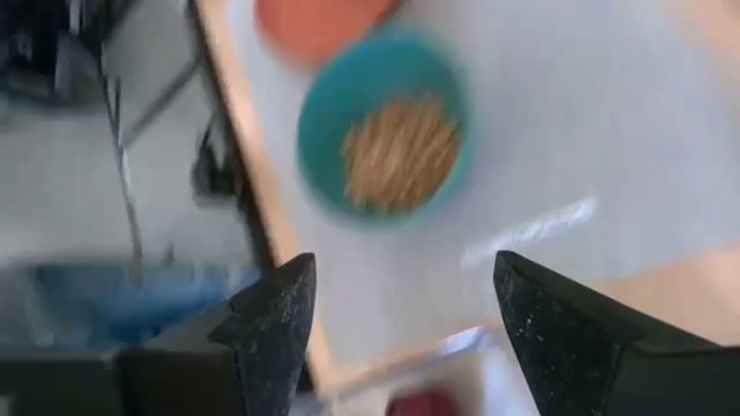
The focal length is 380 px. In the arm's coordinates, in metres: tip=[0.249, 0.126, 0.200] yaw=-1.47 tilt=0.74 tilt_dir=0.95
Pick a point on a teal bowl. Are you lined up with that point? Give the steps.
Teal bowl: pixel (391, 67)
Where the gripper would land if lowered vertically: (540, 258)
Offset right in the picture: about -0.098 m
Offset up in the picture: about 0.156 m
Picture right, in the arm's axes = (cos(yaw), sin(yaw)) = (cos(-1.47), sin(-1.47)) = (0.101, -0.995)
Picture up, in the arm's axes = (-sin(yaw), cos(yaw)) = (0.995, 0.101)
Move = offset right * picture right + offset up * picture up = -0.098 * (0.101, -0.995) + 0.156 * (0.995, 0.101) = (0.145, 0.113) m
Goal = tip + move = (0.249, 0.126) + (0.145, 0.113) = (0.394, 0.239) m
Distance to move = sqrt(0.145^2 + 0.113^2) = 0.184 m
Lined up (within 0.02 m)? 0.184 >= 0.02, so no
